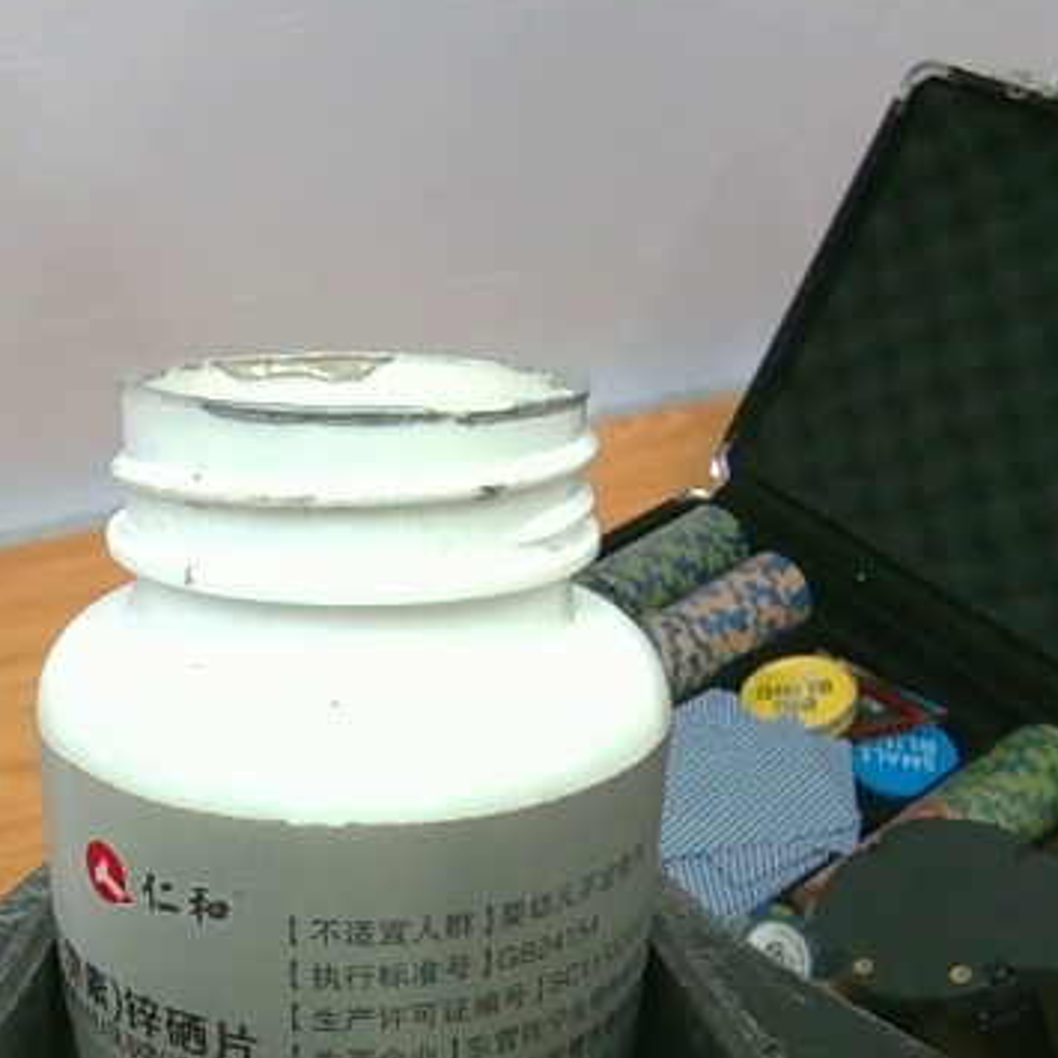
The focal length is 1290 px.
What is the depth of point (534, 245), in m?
0.707
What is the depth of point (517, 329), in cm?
73.9
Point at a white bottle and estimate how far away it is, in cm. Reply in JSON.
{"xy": [356, 761], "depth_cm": 8.4}
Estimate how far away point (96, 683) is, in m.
0.091
